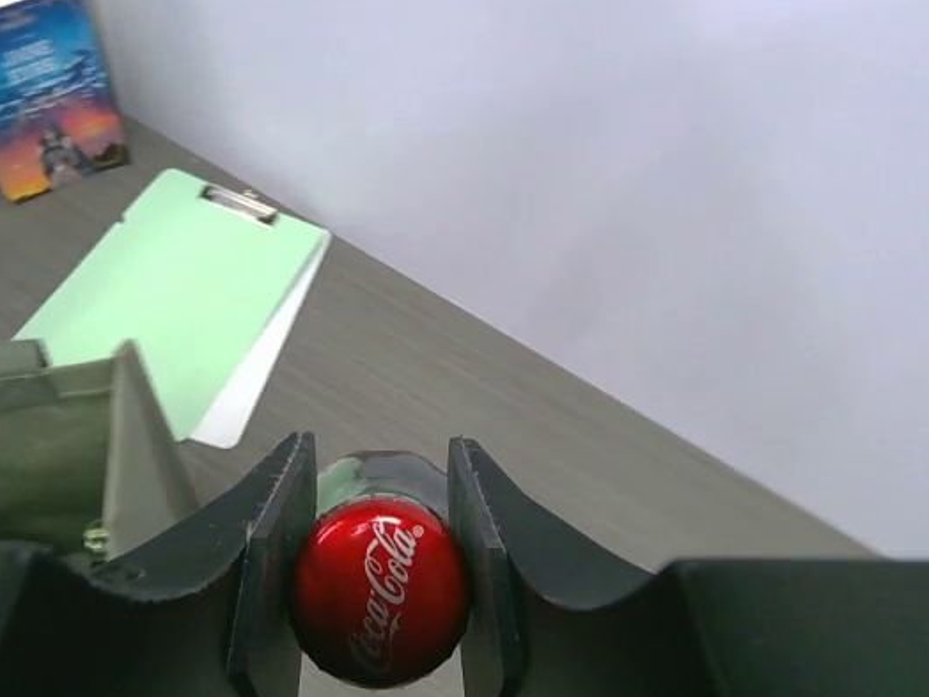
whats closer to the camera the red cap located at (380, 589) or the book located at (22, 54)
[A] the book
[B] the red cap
B
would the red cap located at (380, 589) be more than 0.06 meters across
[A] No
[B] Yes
A
